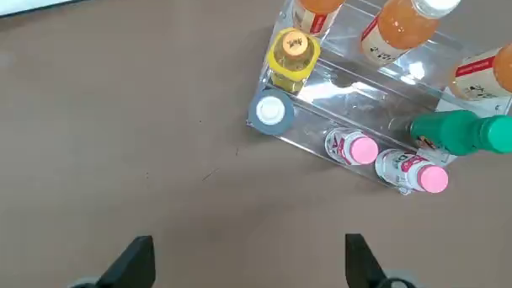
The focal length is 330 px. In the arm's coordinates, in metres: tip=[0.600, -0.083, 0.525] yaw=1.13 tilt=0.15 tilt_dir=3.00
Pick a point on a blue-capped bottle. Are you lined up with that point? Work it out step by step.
Blue-capped bottle: at (270, 111)
Going straight down, the gripper lands at: (279, 156)
Error right in the image ≈ -0.005 m
Error up in the image ≈ 0.079 m
Image right, in the arm's axes = (cos(yaw), sin(yaw)) = (cos(1.13), sin(1.13)) = (0.427, 0.904)
Image up, in the arm's axes = (-sin(yaw), cos(yaw)) = (-0.904, 0.427)
Move = error right × image right + error up × image up = -0.005 × (0.427, 0.904) + 0.079 × (-0.904, 0.427) = (-0.074, 0.029) m
Goal = tip + move = (0.600, -0.083) + (-0.074, 0.029) = (0.526, -0.054) m
Distance to move = √((-0.074)² + 0.029²) = 0.079 m
Lined up (within 0.02 m)? 0.079 ≥ 0.02, so no
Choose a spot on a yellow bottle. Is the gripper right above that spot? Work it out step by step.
Yellow bottle: at (292, 58)
Going straight down, the gripper lands at: (279, 156)
Error right in the image ≈ 0.025 m
Error up in the image ≈ 0.135 m
Image right, in the arm's axes = (cos(yaw), sin(yaw)) = (cos(1.13), sin(1.13)) = (0.427, 0.904)
Image up, in the arm's axes = (-sin(yaw), cos(yaw)) = (-0.904, 0.427)
Move = error right × image right + error up × image up = 0.025 × (0.427, 0.904) + 0.135 × (-0.904, 0.427) = (-0.111, 0.080) m
Goal = tip + move = (0.600, -0.083) + (-0.111, 0.080) = (0.489, -0.003) m
Distance to move = √((-0.111)² + 0.080²) = 0.137 m
Lined up (within 0.02 m)? 0.137 ≥ 0.02, so no
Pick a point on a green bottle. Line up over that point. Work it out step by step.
Green bottle: at (463, 130)
Going straight down, the gripper lands at: (279, 156)
Error right in the image ≈ 0.250 m
Error up in the image ≈ 0.049 m
Image right, in the arm's axes = (cos(yaw), sin(yaw)) = (cos(1.13), sin(1.13)) = (0.427, 0.904)
Image up, in the arm's axes = (-sin(yaw), cos(yaw)) = (-0.904, 0.427)
Move = error right × image right + error up × image up = 0.250 × (0.427, 0.904) + 0.049 × (-0.904, 0.427) = (0.062, 0.247) m
Goal = tip + move = (0.600, -0.083) + (0.062, 0.247) = (0.662, 0.164) m
Distance to move = √(0.062² + 0.247²) = 0.255 m
Lined up to begin with (within 0.02 m)? 0.255 ≥ 0.02, so no
